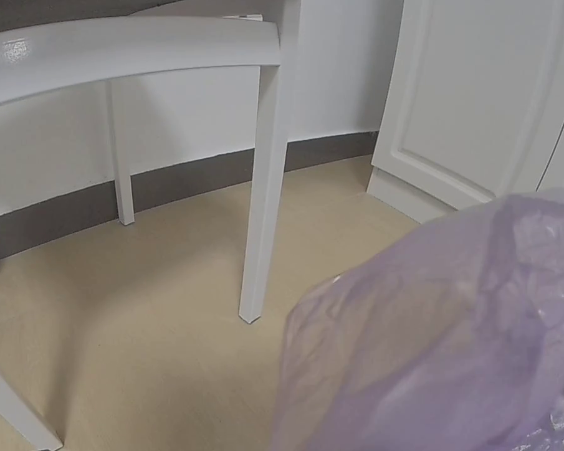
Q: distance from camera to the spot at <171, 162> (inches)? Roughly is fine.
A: 28
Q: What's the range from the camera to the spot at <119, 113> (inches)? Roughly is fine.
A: 21
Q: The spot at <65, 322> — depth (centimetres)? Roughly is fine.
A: 40
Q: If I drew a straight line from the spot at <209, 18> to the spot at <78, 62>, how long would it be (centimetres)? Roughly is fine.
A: 11
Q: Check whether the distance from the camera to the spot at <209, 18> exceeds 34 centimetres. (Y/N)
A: N.
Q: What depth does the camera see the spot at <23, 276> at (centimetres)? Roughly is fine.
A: 47
